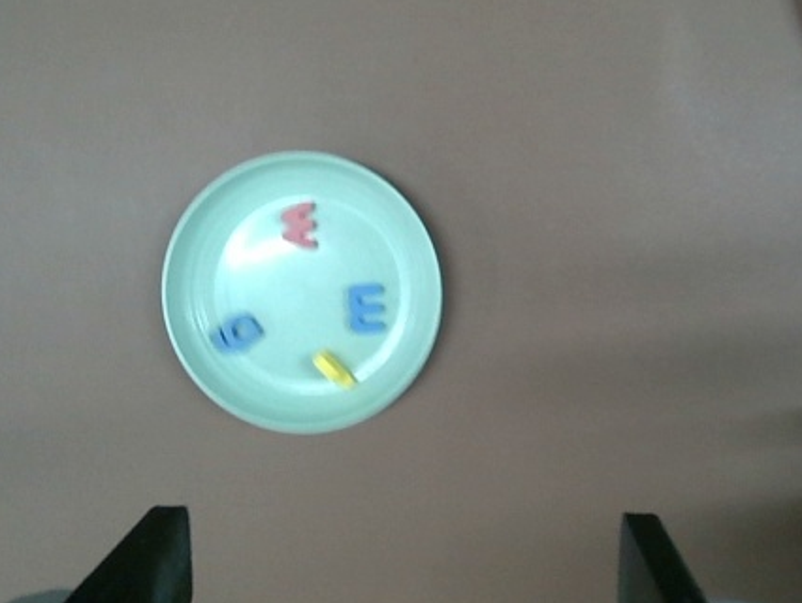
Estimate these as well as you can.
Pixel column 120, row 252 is 0.000 metres above the tabletop.
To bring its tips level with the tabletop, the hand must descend 0.388 metres.
